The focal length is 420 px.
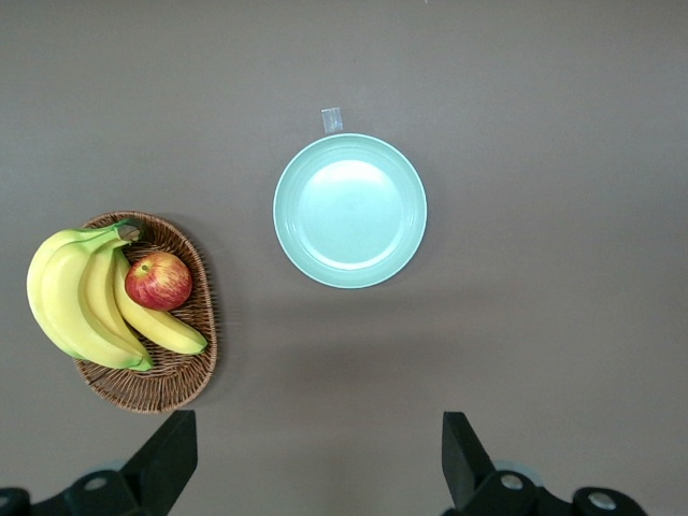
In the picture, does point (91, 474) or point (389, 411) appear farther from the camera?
point (389, 411)

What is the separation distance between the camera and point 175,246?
55.6 cm

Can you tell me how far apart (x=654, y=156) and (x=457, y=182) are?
10.00 inches

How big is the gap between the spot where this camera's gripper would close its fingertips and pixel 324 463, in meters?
0.507

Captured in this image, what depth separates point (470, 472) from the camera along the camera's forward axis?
0.377 ft

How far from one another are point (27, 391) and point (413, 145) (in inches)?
26.13

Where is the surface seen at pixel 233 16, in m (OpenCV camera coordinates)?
(-0.145, -0.315, 0.529)

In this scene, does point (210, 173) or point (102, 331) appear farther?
point (210, 173)

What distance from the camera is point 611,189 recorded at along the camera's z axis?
542mm

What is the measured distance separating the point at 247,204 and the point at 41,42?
340 mm

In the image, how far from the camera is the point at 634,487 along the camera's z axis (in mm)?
600

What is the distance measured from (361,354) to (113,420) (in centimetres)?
38.5

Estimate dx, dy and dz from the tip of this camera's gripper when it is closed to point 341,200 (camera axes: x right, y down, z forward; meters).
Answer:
(0.002, -0.144, 0.386)

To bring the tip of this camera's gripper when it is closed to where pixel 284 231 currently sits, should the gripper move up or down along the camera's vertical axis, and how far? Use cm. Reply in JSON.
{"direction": "up", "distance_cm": 10.3}

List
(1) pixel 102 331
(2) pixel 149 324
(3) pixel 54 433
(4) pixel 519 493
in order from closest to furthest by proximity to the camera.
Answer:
(4) pixel 519 493 < (1) pixel 102 331 < (2) pixel 149 324 < (3) pixel 54 433

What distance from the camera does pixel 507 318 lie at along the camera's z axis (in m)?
0.571

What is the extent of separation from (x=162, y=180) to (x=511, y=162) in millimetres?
465

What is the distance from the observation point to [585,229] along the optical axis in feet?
1.806

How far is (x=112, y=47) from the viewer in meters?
0.540

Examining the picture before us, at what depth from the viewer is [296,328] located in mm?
585

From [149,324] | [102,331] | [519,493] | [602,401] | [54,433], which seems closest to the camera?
[519,493]

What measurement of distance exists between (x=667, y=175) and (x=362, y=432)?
21.13 inches

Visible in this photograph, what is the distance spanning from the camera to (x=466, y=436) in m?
0.128

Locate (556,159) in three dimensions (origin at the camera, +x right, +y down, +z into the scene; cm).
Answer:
(27.2, -13.4, 53.9)

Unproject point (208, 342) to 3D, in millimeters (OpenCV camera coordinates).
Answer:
(-190, 109, 568)

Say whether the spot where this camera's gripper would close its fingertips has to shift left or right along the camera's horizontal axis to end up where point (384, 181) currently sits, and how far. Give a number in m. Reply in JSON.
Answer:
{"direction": "right", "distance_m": 0.059}

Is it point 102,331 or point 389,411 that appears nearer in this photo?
point 102,331
